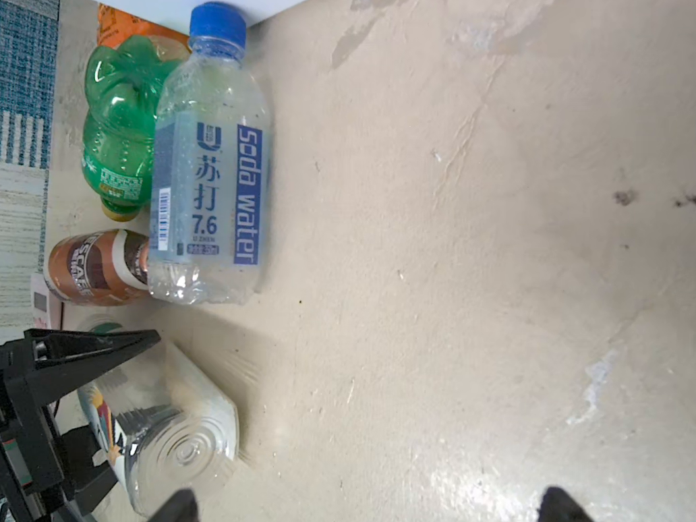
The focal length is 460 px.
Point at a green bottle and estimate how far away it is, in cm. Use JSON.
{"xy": [125, 76], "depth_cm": 27.4}
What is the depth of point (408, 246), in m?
0.21
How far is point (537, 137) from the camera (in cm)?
17.3
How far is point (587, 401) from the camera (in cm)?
15.7
